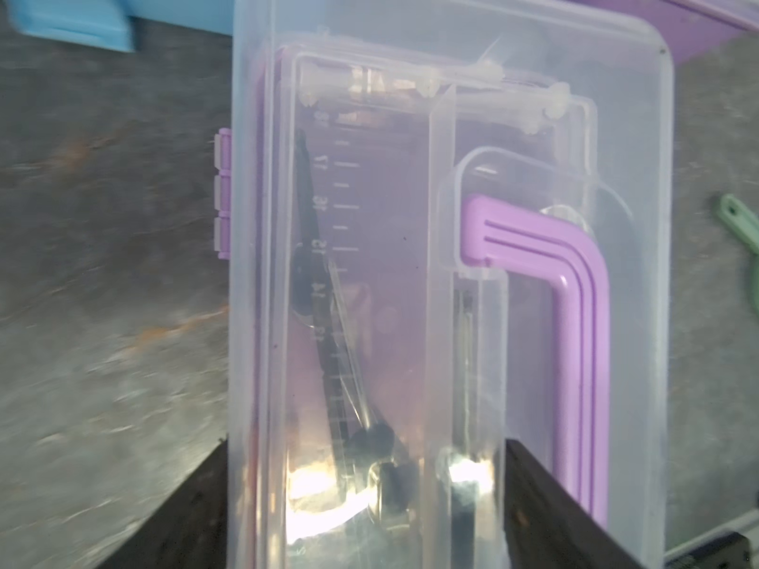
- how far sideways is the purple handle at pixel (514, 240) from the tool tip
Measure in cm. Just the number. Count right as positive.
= 4.1
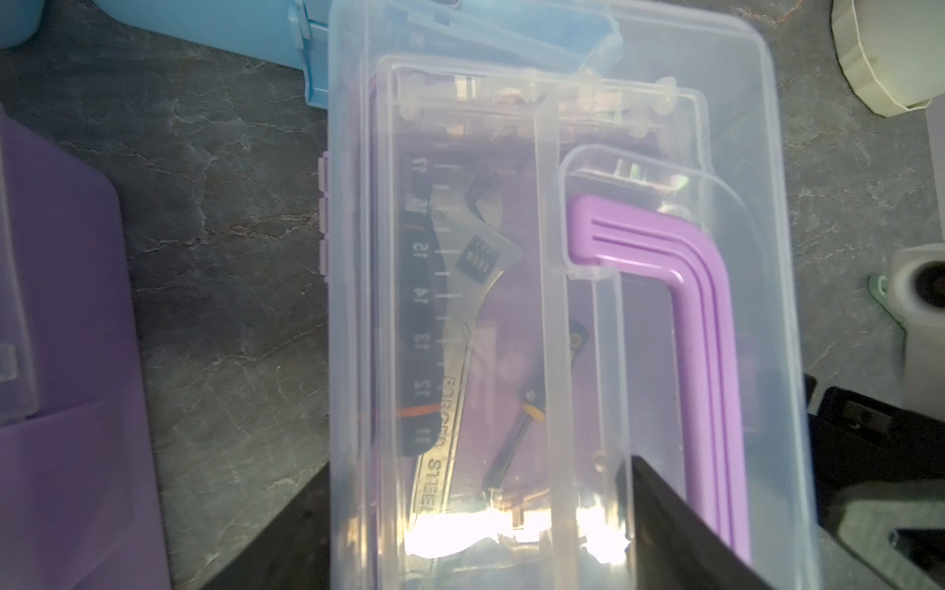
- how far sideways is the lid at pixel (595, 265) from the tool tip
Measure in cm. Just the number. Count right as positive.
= 2.9
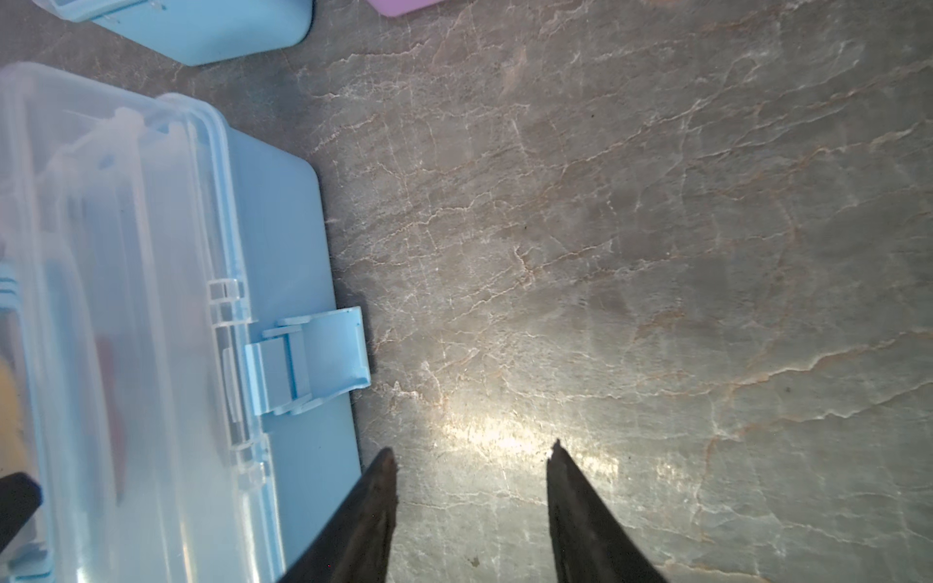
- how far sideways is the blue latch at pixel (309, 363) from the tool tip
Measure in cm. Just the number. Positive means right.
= -8.5
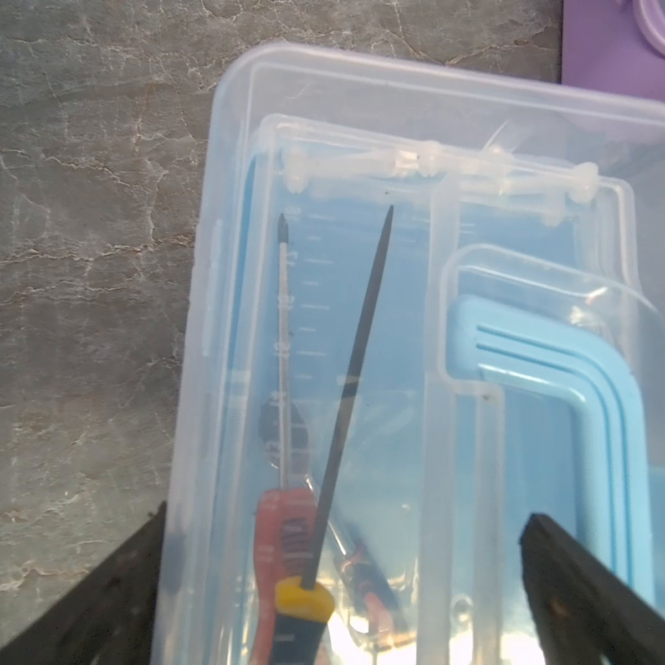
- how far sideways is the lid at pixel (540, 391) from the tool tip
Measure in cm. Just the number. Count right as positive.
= 5.3
